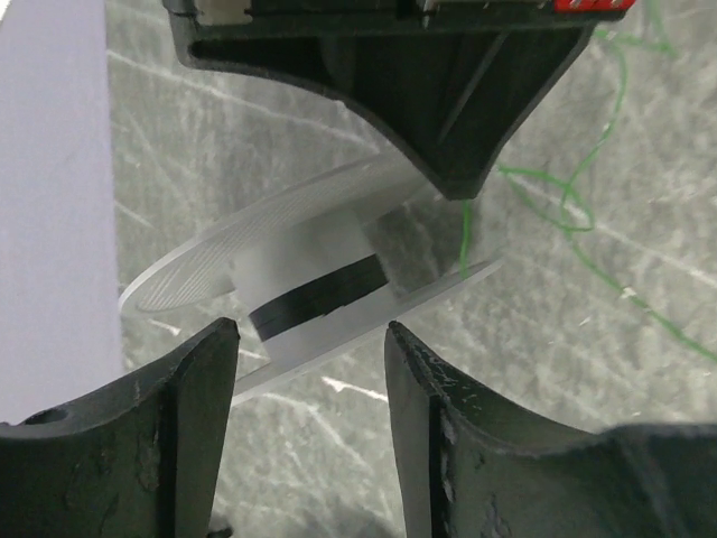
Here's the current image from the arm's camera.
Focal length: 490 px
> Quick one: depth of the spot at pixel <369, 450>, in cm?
around 40.6 cm
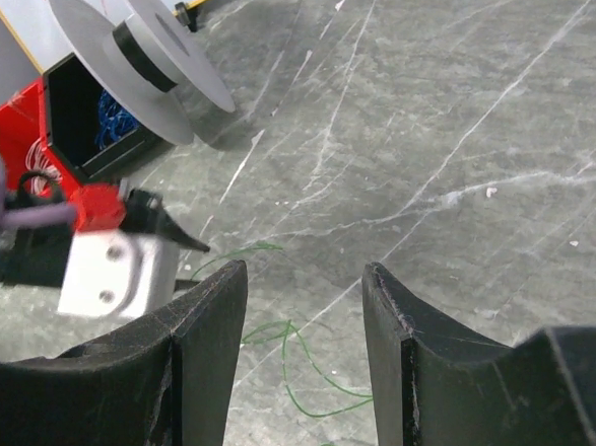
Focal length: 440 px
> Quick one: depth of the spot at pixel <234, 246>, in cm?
around 47.0 cm
